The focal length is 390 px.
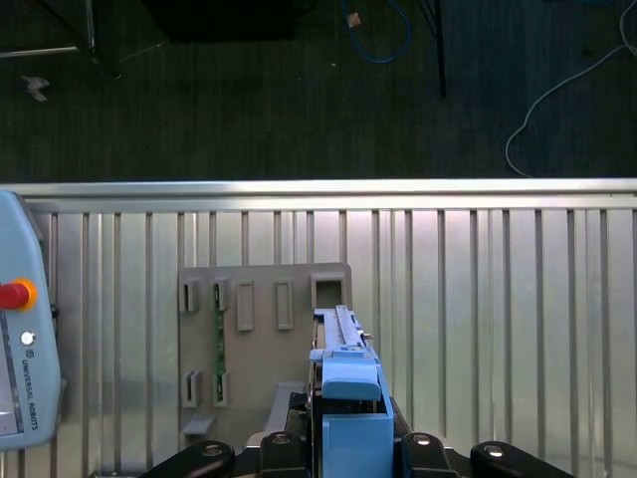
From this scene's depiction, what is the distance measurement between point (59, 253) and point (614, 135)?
1.601 meters

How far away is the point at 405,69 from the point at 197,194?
3.564 ft

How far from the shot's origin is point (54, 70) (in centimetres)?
132.7

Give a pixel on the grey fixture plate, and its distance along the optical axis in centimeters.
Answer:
(260,359), 46.6 centimeters

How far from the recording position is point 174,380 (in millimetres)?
478

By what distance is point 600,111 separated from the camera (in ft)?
4.313

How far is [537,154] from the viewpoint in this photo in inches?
51.67

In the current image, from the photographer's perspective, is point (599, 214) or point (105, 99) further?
point (105, 99)

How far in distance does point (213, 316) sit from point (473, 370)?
1.048 ft

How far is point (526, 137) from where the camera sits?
1314 millimetres

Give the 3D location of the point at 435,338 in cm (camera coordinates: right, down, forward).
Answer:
(14.1, 11.4, 47.7)

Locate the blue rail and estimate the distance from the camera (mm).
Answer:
(348, 373), 122 mm

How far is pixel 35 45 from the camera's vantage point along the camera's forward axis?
4.320ft

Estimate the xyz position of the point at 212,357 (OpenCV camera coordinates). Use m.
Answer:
(-0.126, 0.134, 0.466)

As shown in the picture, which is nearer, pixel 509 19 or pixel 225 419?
pixel 225 419

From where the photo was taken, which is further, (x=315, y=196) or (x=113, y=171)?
(x=113, y=171)

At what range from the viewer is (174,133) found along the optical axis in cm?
131.9

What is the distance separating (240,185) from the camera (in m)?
0.480

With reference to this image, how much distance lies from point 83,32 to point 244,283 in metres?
1.337
